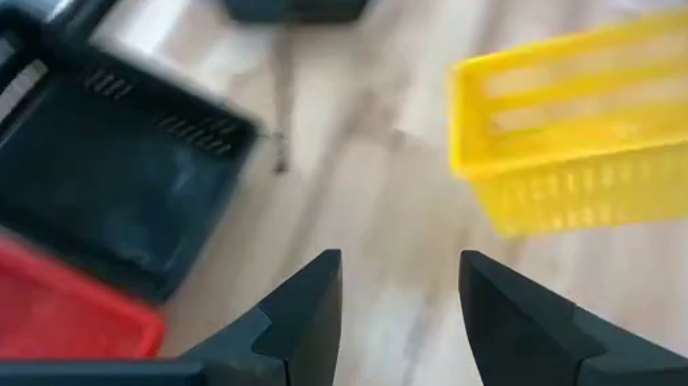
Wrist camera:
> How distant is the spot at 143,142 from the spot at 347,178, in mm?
169 mm
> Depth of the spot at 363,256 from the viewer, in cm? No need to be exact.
38 cm
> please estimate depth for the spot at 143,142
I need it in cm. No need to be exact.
33 cm
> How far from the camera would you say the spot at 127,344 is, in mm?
317 mm
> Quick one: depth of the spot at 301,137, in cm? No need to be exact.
41 cm
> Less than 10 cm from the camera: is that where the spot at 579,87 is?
no
